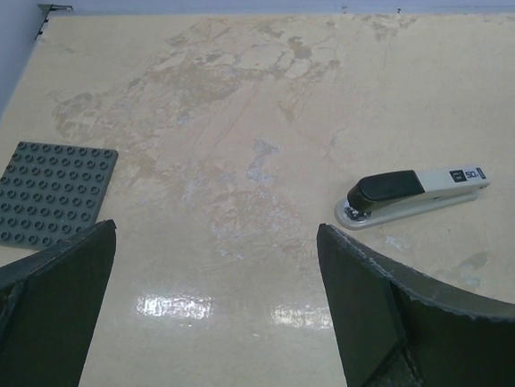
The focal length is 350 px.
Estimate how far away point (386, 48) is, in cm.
48.2
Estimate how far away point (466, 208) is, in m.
0.364
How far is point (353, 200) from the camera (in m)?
0.329
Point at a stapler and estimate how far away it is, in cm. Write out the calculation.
Position in the image: (388, 197)
Endpoints: (335, 209), (485, 173)
Size in the image = sqrt((485 - 335)^2 + (209 - 173)^2) = 154 px
Real size: about 15.1 cm
Distance = focal length * real size / size in the image = 350 * 15.1 / 154 = 34.3 cm
